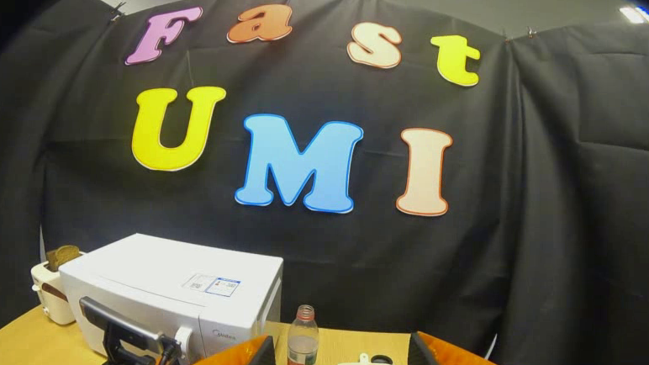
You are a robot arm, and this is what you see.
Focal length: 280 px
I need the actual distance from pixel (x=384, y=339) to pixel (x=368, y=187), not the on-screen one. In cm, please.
~47.4 centimetres
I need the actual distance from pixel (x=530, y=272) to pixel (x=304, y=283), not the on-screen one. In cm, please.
~66.4 centimetres
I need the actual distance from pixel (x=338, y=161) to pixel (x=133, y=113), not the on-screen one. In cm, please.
~73.6 centimetres
